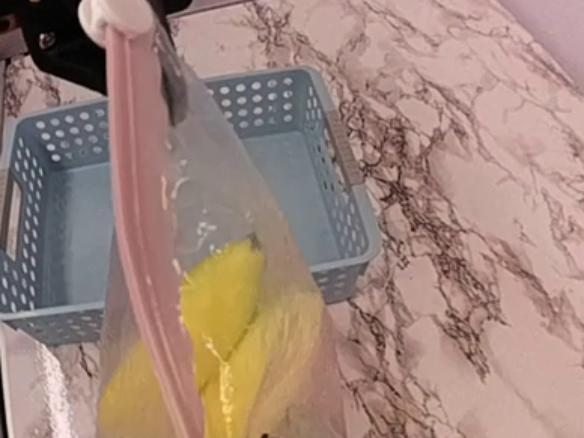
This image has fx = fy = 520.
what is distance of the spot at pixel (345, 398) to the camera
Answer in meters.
Looks like 0.389 meters.
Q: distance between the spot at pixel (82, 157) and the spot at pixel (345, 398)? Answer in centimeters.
Best guess: 33.7 centimeters.
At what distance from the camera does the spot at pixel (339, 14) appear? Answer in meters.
0.653 meters, roughly.
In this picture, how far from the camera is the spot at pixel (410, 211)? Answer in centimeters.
Roughly 48.5 centimeters.
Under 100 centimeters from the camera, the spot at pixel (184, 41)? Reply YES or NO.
YES
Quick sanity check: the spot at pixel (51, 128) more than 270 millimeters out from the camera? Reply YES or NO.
YES
